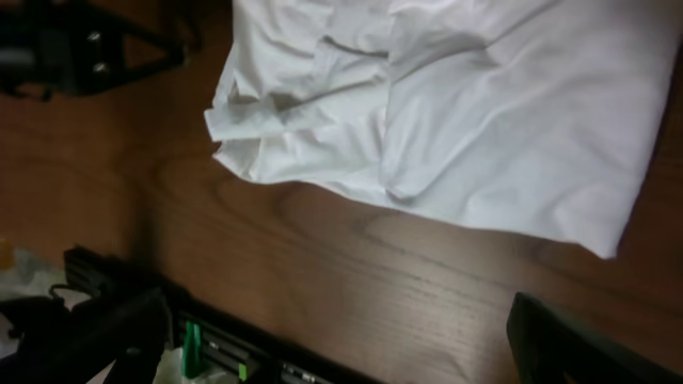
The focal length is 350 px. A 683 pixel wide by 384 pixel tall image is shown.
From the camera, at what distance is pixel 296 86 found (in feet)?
1.020

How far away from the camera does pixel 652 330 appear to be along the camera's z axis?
225 mm

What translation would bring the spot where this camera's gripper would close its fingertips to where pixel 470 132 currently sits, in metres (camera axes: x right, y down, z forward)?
(0.096, -0.077, 0.157)

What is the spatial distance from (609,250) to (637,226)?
2.4 cm

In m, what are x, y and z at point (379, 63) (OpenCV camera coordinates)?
(0.032, -0.099, 0.270)

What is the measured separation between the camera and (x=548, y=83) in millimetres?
228

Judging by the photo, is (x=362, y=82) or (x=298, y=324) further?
(x=298, y=324)

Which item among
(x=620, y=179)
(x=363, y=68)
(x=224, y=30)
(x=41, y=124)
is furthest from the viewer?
(x=41, y=124)

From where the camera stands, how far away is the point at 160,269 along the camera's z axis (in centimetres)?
49.0

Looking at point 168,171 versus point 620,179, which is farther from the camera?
point 168,171

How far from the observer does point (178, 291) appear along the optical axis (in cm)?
47.8

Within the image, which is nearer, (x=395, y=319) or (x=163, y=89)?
(x=395, y=319)

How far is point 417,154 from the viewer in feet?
0.876

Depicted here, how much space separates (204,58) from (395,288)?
0.314 meters

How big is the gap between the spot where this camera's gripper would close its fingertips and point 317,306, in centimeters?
27.9

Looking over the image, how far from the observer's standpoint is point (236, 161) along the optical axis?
35.0cm

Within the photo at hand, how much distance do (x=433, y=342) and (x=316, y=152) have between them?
0.198 m

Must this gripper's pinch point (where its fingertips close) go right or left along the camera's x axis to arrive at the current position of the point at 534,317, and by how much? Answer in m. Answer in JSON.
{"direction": "right", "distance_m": 0.048}

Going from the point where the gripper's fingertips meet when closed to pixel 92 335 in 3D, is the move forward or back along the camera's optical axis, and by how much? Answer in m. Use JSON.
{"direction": "back", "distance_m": 0.027}

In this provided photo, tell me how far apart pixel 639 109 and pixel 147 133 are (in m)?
0.496

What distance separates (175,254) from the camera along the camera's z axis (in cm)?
46.7

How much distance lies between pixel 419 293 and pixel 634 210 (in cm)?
16.3

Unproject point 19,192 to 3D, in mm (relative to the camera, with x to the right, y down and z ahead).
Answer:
(-639, 4, 687)

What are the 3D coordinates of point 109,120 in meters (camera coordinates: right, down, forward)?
(-0.326, -0.101, 0.489)

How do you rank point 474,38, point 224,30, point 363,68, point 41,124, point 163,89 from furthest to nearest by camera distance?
point 41,124 → point 163,89 → point 224,30 → point 363,68 → point 474,38

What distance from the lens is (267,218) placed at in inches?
14.70

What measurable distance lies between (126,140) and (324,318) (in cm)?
36.6
